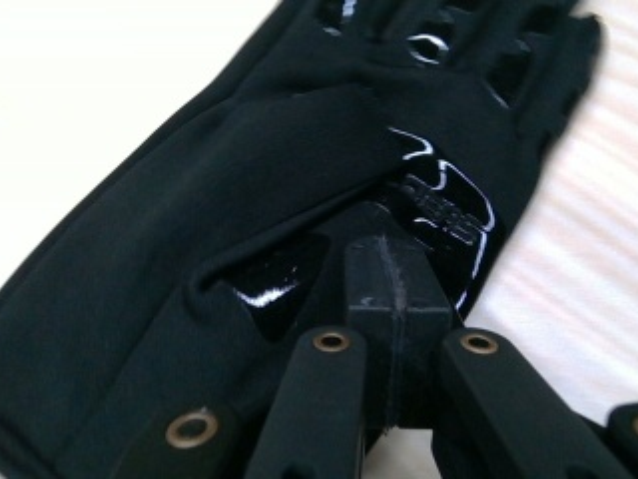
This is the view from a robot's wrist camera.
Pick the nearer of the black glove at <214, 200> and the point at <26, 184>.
black glove at <214, 200>
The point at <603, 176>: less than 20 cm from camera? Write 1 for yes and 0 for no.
1
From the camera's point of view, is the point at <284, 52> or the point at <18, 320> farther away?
point at <284, 52>
